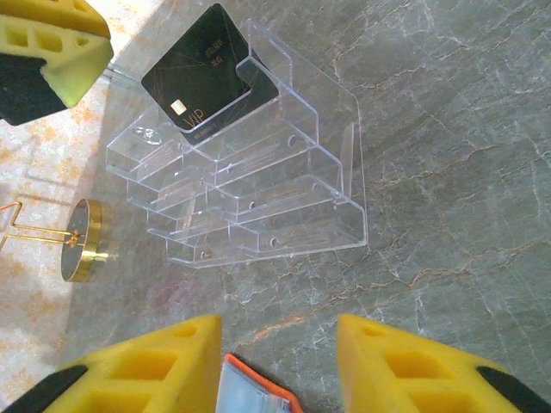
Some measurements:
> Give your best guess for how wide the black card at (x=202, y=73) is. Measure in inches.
2.1 inches
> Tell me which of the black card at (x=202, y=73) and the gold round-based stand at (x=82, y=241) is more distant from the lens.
the gold round-based stand
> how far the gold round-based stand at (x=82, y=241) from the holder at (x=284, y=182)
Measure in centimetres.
47.9 centimetres
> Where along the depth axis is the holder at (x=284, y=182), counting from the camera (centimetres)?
25.3 centimetres
